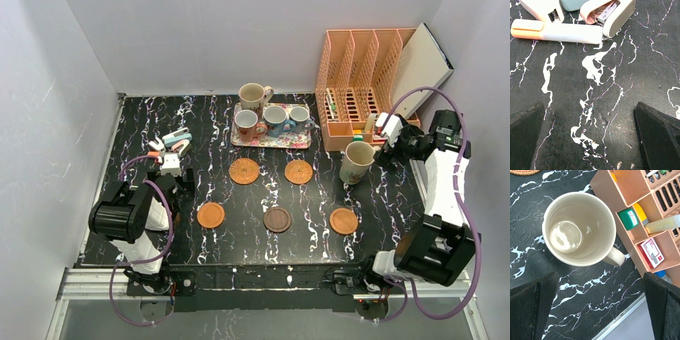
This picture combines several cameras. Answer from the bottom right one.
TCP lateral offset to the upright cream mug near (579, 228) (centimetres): left by 5
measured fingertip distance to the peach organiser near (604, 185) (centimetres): 21
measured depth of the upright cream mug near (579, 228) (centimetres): 31
